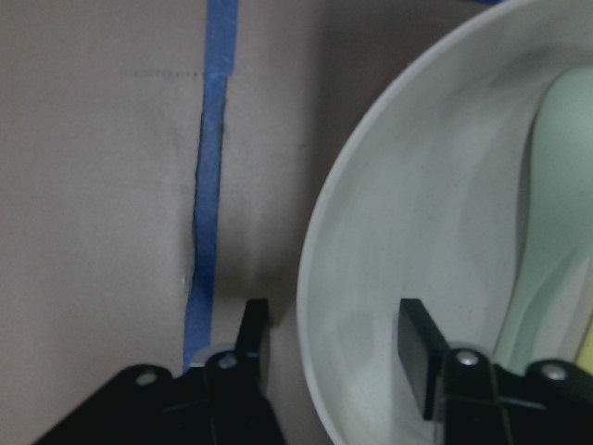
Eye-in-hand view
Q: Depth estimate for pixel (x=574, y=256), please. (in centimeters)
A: 16.7 cm
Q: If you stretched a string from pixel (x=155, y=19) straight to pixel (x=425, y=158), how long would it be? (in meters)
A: 0.106 m
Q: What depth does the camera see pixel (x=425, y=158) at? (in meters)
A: 0.159 m
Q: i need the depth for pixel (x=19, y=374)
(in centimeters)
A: 17.4 cm
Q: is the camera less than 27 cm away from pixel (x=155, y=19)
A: Yes
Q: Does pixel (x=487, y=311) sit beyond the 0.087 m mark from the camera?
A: Yes
